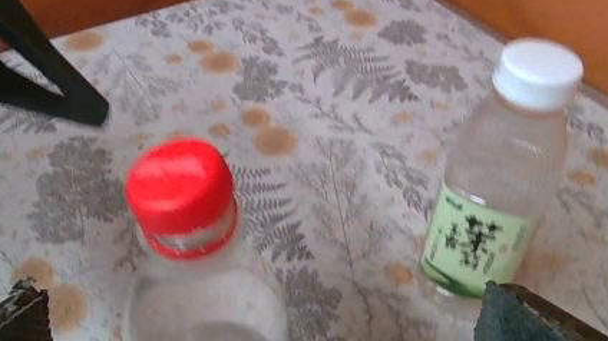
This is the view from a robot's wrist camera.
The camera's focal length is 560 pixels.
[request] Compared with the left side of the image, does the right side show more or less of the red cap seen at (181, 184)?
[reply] less
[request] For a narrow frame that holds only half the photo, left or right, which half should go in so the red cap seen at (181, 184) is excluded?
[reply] right
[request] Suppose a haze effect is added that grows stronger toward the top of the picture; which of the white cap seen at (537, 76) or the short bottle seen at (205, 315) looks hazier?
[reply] the white cap
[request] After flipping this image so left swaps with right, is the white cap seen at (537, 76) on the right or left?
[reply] left
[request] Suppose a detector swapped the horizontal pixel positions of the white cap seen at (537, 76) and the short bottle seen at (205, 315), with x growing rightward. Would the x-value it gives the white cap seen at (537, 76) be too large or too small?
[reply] too small
